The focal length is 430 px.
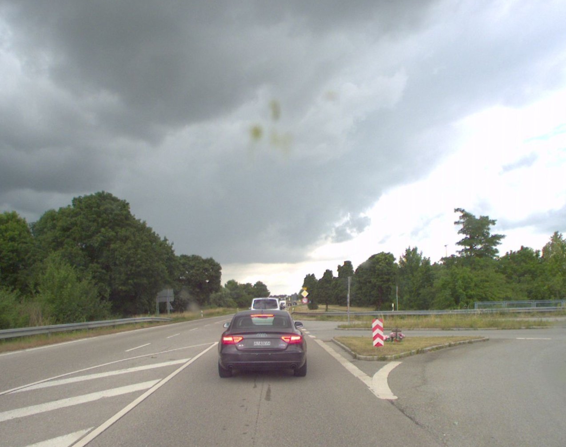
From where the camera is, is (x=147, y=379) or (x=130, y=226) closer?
(x=147, y=379)

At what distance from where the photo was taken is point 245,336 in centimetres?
794

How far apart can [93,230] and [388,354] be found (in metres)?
32.1

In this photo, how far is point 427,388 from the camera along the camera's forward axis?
7198mm

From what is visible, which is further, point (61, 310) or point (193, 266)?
point (193, 266)

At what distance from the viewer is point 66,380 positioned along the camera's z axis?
8314mm

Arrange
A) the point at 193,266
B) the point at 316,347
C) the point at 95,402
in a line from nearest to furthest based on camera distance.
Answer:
1. the point at 95,402
2. the point at 316,347
3. the point at 193,266

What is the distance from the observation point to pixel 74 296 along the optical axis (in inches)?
975

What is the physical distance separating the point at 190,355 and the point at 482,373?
7879 millimetres

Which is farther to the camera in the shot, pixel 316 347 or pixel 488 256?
pixel 488 256

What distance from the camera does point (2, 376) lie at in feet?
29.1

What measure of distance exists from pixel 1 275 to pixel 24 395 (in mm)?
38030

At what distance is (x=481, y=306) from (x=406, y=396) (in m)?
31.9

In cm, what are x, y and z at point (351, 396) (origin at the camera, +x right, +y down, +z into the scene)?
(110, 275, 668)

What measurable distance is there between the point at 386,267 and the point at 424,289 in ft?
70.4

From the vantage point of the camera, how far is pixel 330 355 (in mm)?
11998

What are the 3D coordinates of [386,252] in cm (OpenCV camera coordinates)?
(1560, 459, 6653)

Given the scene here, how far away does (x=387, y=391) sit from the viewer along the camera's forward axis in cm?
703

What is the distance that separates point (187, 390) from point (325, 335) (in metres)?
13.7

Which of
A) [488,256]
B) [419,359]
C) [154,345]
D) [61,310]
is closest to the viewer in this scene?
[419,359]

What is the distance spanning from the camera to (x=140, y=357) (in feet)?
40.0

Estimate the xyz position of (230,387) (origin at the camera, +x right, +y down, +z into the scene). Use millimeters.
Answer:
(-961, 2921, 7398)

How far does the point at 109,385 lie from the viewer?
7739 millimetres
